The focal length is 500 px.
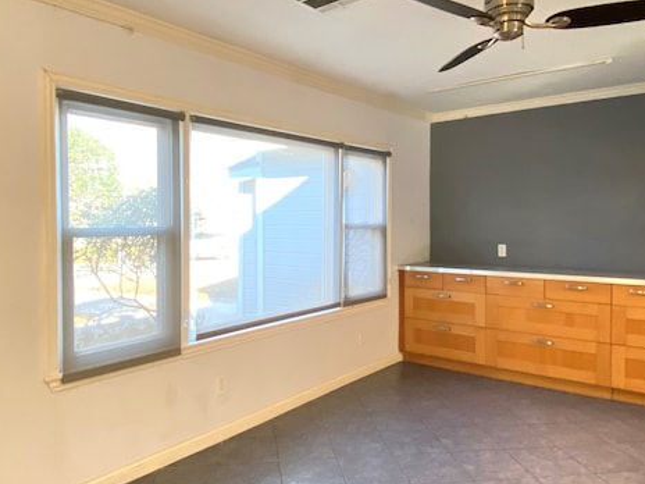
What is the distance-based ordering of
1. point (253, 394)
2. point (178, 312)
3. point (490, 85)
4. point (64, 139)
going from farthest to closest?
point (490, 85)
point (253, 394)
point (178, 312)
point (64, 139)

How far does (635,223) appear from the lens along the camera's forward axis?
13.6 ft

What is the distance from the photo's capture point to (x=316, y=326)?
12.3 ft

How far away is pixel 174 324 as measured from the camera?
273cm

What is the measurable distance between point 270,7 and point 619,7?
1496 mm

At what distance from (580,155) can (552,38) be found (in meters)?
1.68

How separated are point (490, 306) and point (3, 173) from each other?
3599 mm

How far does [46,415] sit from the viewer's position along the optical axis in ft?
7.27

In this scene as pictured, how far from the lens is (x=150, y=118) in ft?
8.57

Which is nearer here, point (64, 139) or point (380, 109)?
point (64, 139)

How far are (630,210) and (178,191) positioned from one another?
3.57 meters

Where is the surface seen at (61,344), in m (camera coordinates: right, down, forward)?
(-1.21, 0.47, 2.26)

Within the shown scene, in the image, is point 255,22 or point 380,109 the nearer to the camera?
point 255,22

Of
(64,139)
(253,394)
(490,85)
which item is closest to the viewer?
(64,139)

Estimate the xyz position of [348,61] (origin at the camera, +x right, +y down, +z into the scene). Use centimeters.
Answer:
(17, -120, 334)

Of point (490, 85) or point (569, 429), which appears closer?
point (569, 429)

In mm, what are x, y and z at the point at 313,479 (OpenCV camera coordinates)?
(-51, 1227, 2585)

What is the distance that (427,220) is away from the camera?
5.13 meters

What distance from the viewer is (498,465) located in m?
2.78

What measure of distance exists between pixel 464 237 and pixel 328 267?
1.73 m

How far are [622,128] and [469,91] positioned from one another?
4.13ft

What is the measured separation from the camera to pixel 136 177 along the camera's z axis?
2548 millimetres

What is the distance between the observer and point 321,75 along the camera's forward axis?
11.9ft
